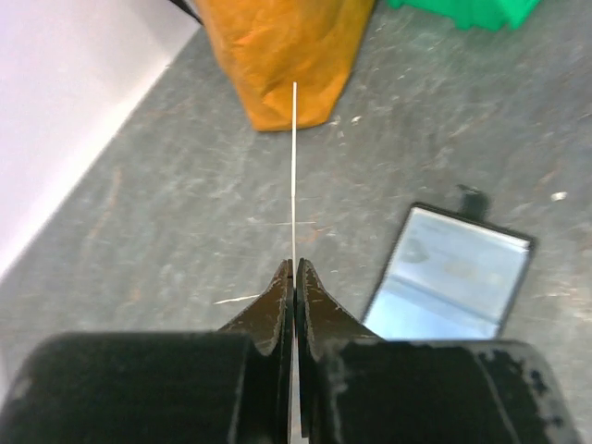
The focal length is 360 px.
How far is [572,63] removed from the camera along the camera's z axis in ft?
1.03

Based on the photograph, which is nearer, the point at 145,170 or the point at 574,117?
the point at 574,117

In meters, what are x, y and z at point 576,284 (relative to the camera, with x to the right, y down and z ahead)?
(0.205, 0.046, 0.267)

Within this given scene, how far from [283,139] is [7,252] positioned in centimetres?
54.4

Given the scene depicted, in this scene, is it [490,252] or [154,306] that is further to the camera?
[154,306]

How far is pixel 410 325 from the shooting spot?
0.30m

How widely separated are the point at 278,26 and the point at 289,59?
3.4 centimetres

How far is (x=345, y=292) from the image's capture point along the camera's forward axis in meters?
0.34

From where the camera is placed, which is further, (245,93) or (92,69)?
(92,69)

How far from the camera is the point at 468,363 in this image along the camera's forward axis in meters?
0.03

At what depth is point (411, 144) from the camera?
0.36 metres

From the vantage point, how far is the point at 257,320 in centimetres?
8.6

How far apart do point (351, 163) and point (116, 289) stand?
13.90 inches

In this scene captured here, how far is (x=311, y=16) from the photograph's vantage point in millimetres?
343

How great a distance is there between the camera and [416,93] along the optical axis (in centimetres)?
37.1

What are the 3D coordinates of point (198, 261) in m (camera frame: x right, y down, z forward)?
(-0.123, 0.046, 0.434)

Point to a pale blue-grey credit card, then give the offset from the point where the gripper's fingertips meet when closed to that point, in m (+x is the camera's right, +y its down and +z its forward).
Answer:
(453, 277), offset (0.128, 0.026, 0.149)

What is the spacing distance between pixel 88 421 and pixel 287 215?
1.212ft
